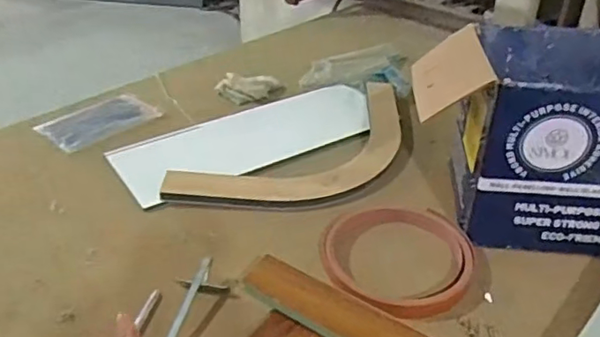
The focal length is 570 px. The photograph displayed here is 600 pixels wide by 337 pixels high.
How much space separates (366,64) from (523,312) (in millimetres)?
598

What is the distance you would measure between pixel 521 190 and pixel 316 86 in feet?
1.578

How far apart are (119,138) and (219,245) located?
28.7 cm

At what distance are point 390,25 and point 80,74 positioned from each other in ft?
4.027

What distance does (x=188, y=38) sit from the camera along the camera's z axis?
7.148 ft

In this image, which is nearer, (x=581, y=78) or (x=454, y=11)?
(x=581, y=78)

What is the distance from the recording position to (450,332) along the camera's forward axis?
0.645m

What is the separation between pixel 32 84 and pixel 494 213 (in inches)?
69.46

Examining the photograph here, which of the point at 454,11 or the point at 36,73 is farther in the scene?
the point at 36,73

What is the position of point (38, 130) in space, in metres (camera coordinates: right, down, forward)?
(-0.425, -0.062, 0.928)

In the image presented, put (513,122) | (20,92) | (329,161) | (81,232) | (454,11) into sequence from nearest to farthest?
1. (513,122)
2. (81,232)
3. (329,161)
4. (454,11)
5. (20,92)

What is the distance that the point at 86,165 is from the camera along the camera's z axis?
0.857m

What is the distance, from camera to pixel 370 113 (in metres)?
1.001

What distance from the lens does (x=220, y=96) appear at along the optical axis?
1.045 metres

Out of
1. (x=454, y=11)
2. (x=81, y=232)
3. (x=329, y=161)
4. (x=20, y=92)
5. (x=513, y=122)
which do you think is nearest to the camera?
(x=513, y=122)

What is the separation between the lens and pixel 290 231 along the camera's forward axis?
0.779 m

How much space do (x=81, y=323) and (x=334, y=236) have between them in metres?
0.319

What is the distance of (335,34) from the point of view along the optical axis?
1283 mm

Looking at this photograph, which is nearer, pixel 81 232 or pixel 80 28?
pixel 81 232

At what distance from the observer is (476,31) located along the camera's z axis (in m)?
0.756

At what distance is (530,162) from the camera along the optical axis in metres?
0.685

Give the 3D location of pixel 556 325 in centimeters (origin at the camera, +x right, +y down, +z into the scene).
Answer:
(29.4, 18.1, 65.6)

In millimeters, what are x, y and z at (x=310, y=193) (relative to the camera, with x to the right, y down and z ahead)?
(15, 36, 829)
